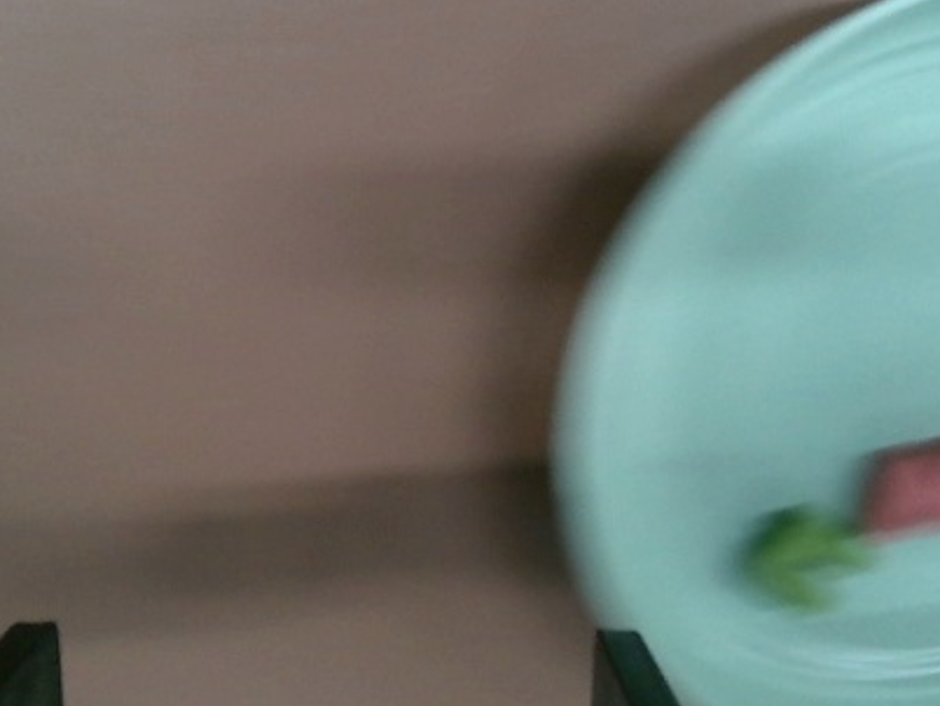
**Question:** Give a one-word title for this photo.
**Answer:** Plate

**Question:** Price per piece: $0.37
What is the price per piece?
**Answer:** The price per piece is $0.37.

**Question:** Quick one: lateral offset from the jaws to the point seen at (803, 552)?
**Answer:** Right 11.7 centimetres

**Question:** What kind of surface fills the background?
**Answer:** It is a plain, brownish surface with soft shadows across it.

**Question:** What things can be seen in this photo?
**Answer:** A pale teal plate or shallow dish holding a small green object and a pinkish-red object, with two dark gripper tips at the bottom edge.

